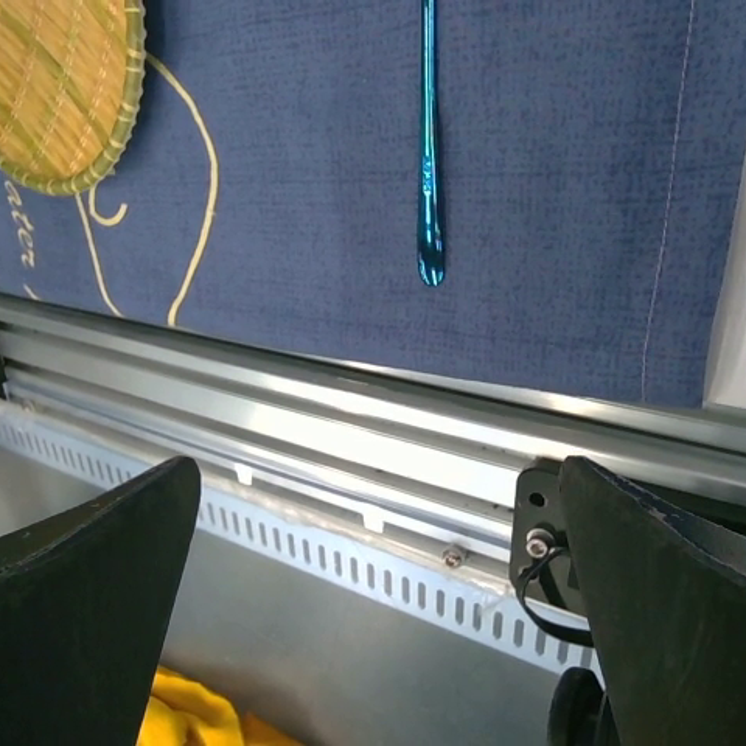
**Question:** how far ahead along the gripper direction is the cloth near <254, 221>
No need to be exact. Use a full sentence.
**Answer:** Counting only the direction the gripper points, the cloth near <254, 221> is ahead of the jaw tips by 0.16 m.

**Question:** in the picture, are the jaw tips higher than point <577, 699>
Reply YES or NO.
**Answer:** YES.

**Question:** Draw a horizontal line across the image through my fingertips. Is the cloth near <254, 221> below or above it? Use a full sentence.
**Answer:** In the image, the cloth near <254, 221> is above the fingertips.

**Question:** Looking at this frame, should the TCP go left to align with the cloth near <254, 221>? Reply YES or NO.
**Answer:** YES

